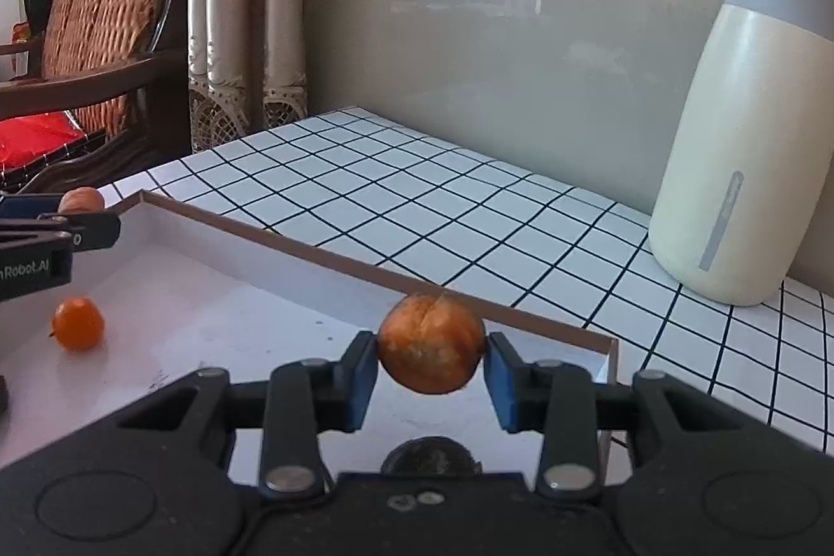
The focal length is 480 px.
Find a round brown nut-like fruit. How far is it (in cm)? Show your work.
Pixel: (431, 344)
Opposite edges: (431, 295), (431, 394)
Size in pixels = 394 - 295 = 99 px
Physical size: about 3.0 cm
Depth = focal length * physical size / size in pixels = 480 * 3.0 / 99 = 14.5 cm
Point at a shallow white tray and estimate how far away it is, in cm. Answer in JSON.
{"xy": [291, 244], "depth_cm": 26.8}
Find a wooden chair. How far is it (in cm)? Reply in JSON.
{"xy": [93, 40], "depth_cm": 88.5}
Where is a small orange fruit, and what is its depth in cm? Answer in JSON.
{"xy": [77, 321], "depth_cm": 21.4}
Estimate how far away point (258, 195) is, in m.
0.41
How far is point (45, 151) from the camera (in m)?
0.73
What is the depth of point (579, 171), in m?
0.49
